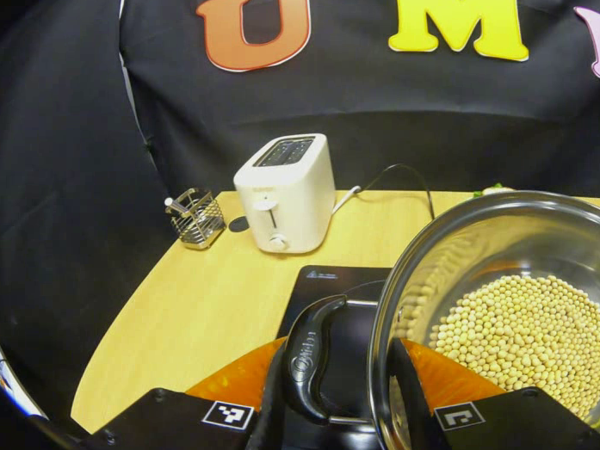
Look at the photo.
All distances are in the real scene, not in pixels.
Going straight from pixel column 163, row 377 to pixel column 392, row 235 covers 43.9 cm.
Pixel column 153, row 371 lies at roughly 28.2 cm from the camera.
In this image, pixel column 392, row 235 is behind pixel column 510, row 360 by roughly 33.1 cm.
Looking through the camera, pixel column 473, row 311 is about 16.3 cm away.
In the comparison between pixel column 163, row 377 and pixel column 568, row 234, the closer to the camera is pixel column 568, row 234.
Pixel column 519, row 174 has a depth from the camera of 53.0 cm.
